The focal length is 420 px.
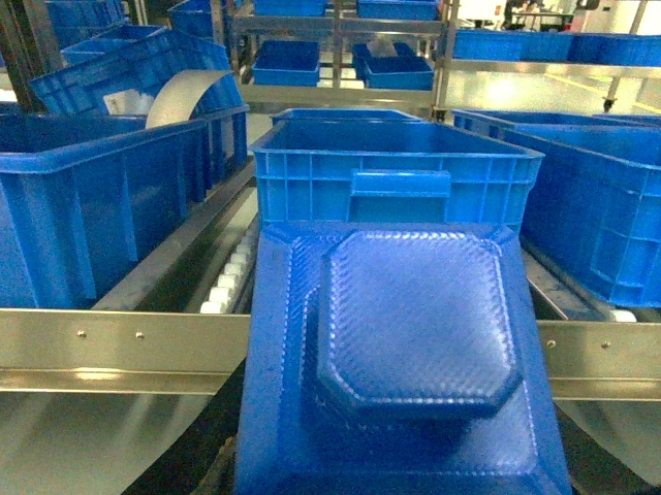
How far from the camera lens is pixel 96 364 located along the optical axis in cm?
41.6

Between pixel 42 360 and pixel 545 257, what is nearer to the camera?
pixel 42 360

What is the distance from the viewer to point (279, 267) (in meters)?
0.067

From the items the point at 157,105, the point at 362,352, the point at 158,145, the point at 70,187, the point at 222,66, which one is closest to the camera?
the point at 362,352

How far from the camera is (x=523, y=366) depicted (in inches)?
2.44

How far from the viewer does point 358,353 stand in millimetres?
63

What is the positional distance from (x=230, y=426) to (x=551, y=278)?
0.512 m

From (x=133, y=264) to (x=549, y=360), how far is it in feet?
1.638

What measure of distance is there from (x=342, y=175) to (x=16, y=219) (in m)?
0.298

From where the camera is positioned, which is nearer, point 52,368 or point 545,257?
point 52,368

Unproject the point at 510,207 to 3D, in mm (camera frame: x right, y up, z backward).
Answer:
(191, 57, -470)

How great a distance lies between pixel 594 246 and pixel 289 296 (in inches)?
21.03

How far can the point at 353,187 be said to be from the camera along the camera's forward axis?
0.433m

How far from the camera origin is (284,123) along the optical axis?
750 millimetres

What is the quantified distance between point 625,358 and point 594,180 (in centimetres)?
21.0

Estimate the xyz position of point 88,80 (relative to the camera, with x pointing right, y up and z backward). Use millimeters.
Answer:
(-491, 346, -808)

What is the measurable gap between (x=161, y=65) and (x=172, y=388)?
25.78 inches

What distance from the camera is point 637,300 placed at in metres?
0.471

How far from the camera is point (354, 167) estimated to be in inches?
17.16

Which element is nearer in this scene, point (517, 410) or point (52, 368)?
point (517, 410)

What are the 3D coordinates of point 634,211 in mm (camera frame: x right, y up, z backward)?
(313, 49, -443)

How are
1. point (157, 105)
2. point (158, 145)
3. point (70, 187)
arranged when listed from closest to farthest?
point (70, 187) < point (158, 145) < point (157, 105)

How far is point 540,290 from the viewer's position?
47.2 centimetres
